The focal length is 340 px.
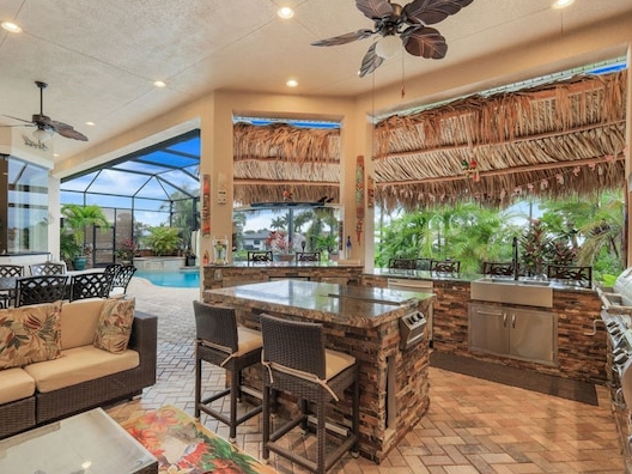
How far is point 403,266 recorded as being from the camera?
18.1ft

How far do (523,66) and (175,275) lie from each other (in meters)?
13.0

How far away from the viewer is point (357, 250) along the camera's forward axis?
5572 mm

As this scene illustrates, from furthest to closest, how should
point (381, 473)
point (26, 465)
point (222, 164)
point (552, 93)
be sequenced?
point (222, 164) → point (552, 93) → point (381, 473) → point (26, 465)

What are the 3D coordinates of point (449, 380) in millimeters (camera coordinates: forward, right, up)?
(3639, 1383, -1500)

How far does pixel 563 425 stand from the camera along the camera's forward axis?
9.16 feet

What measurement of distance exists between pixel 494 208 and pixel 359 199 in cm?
192

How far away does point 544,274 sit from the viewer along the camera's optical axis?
459 centimetres

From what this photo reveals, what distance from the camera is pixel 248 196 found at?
5502mm

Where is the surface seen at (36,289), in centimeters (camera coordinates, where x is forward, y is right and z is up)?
(365, -322, -60)

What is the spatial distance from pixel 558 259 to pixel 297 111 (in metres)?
4.19

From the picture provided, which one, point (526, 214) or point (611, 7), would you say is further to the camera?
point (526, 214)

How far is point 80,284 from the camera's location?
168 inches

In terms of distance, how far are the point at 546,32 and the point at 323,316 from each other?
167 inches

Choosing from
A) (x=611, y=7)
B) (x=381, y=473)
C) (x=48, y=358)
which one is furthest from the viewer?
(x=611, y=7)

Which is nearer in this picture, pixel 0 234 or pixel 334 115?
pixel 334 115

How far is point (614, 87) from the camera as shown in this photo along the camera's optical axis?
403 centimetres

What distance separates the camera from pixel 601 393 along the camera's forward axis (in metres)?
3.39

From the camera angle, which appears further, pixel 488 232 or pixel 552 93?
pixel 488 232

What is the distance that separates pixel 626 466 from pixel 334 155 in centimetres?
484

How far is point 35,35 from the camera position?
364 cm

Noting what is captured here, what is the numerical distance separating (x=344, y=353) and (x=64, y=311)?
7.99 ft

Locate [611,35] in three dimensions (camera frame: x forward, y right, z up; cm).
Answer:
(385, 309, 213)
